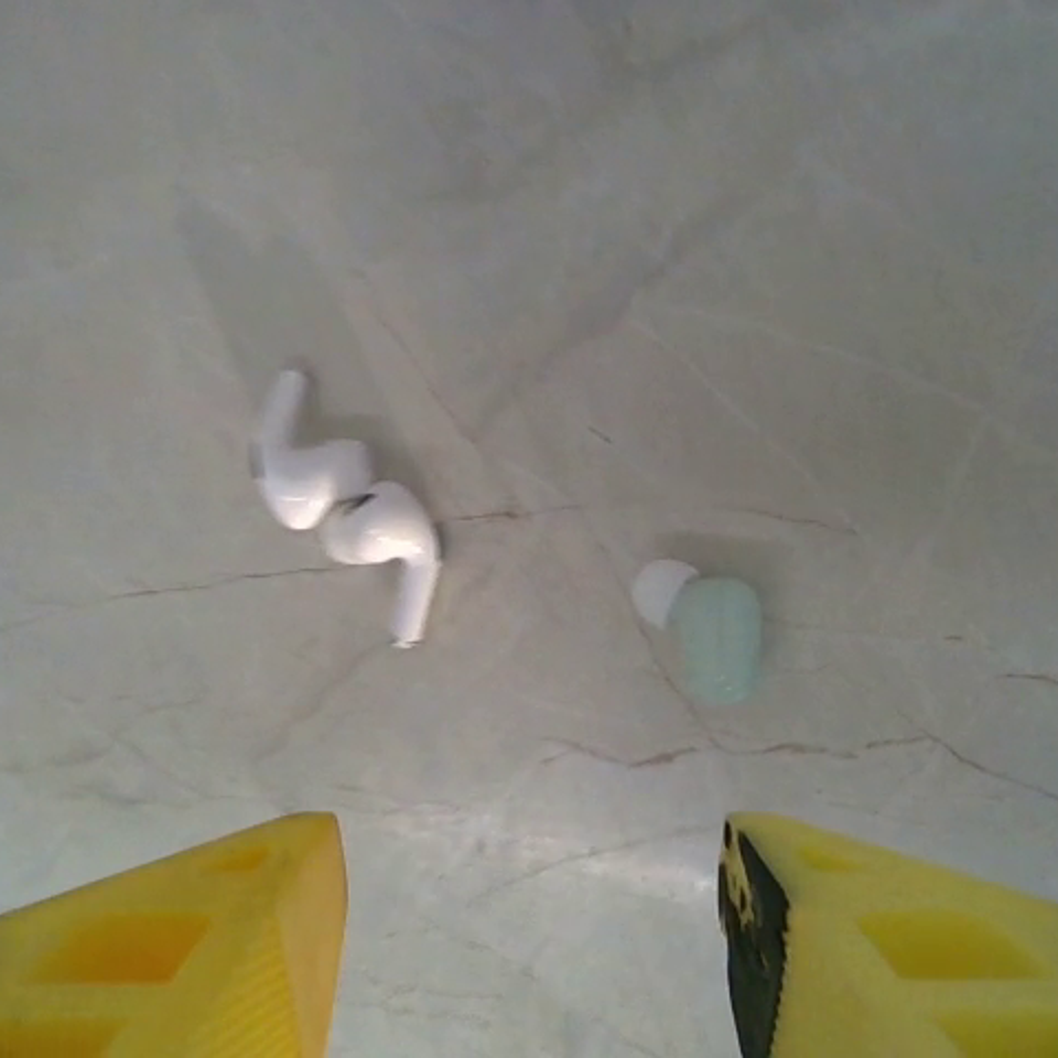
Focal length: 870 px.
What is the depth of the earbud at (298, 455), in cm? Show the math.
Real size ≈ 2.4 cm
Opposite edges: (262, 413), (337, 501)
Apparent size = √((337 - 262)² + (501 - 413)²) = 116 px
Distance from the camera = focal length · real size / apparent size = 870 · 2.4 / 116 = 18.0 cm
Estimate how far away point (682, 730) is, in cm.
16.0
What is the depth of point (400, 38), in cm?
16.7
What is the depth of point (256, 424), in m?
0.189
